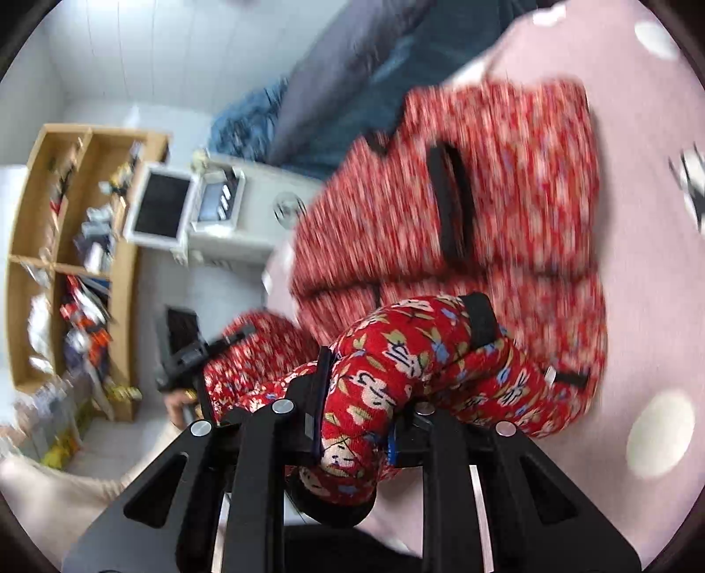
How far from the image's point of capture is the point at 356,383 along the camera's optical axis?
0.085 metres

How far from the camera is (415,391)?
89mm

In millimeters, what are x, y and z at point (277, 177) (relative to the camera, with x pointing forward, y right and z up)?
(1077, -315, 513)

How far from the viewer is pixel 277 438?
70mm

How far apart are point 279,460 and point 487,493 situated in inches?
2.40

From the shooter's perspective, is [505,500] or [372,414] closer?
[505,500]

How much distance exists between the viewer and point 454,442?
0.065 m

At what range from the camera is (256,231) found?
101.8cm

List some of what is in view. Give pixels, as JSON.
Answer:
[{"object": "wooden shelf", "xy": [27, 238]}]

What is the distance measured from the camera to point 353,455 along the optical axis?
7.4cm

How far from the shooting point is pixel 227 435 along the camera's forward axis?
73 millimetres

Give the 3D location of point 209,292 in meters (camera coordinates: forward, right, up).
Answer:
(1.357, -0.768, 0.013)

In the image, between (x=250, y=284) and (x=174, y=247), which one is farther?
(x=250, y=284)

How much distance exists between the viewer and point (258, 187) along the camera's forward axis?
1027 mm

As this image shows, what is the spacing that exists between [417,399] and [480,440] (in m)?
0.028

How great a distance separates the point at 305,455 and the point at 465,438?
4.9cm

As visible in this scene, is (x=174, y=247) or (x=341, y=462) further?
(x=174, y=247)

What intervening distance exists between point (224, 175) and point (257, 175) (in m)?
0.146
